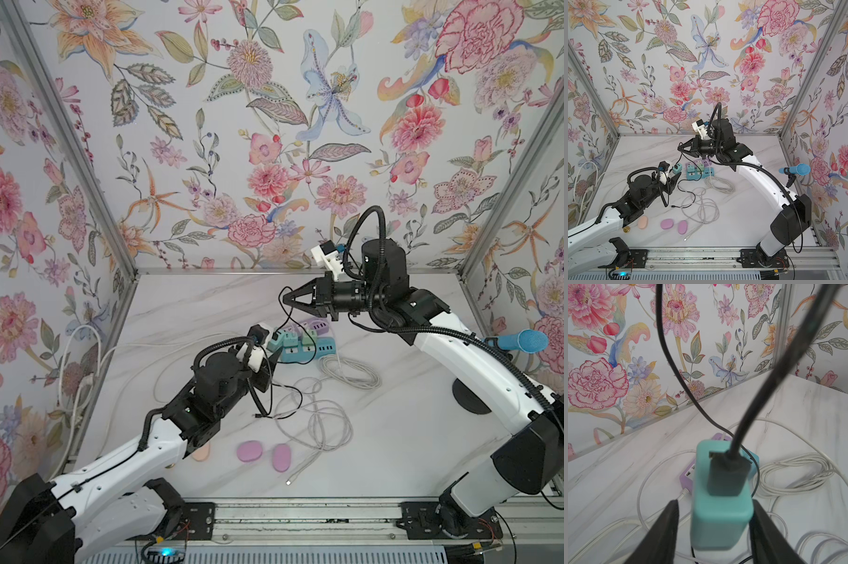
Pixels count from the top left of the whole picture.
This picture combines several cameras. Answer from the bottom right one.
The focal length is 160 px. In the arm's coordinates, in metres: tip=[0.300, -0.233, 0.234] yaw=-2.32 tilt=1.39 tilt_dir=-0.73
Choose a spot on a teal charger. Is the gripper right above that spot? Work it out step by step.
Teal charger: at (721, 526)
Spot straight below the gripper: (714, 509)
Gap right in the image ≈ 0.004 m
Gap up in the image ≈ -0.014 m
Image right, in the arm's axes = (cos(yaw), sin(yaw)) = (cos(-2.32), sin(-2.32)) = (-0.681, -0.732)
Image up, in the arm's axes = (-sin(yaw), cos(yaw)) = (0.732, -0.681)
Move = gap right × image right + gap up × image up = 0.004 × (-0.681, -0.732) + (-0.014) × (0.732, -0.681) = (-0.013, 0.007) m
Goal = tip + move = (0.300, -0.233) + (-0.013, 0.007) = (0.287, -0.226) m
Length of the move = √((-0.013)² + 0.007²) = 0.015 m
Lined up (within 0.02 m)? 0.015 < 0.02, so yes
